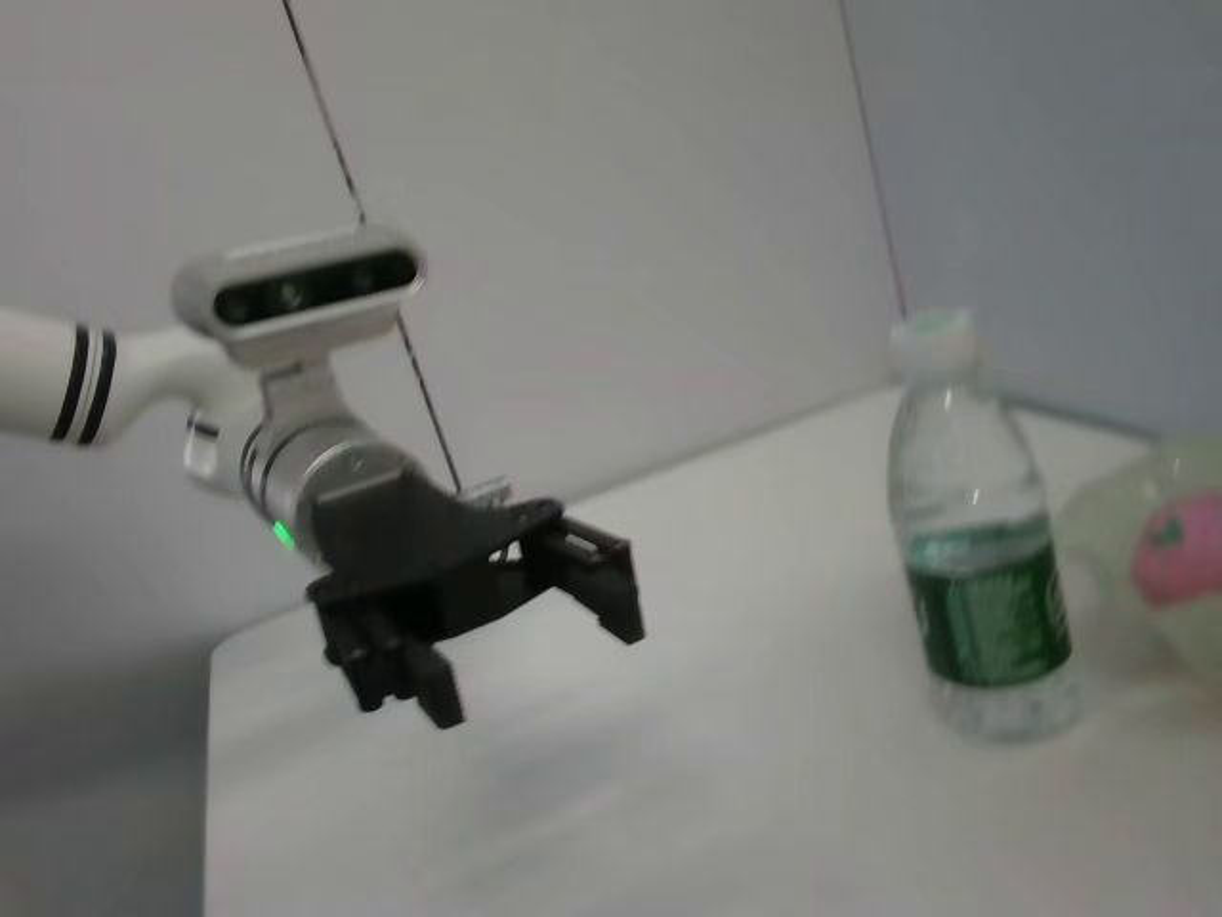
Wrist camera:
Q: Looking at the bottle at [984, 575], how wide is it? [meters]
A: 0.059 m
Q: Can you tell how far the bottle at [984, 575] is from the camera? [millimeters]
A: 451 mm
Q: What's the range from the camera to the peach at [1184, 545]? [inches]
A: 19.3 in
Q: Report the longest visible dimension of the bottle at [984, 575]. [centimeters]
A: 17.8 cm
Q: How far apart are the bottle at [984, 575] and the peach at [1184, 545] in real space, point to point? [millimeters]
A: 103 mm
